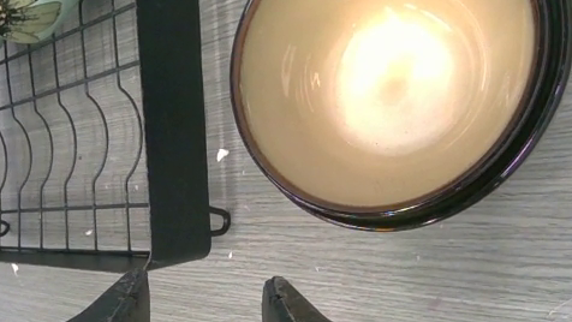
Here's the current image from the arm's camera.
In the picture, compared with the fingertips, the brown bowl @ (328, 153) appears higher.
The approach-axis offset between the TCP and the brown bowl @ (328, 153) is 77mm.
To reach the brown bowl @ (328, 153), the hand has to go right.
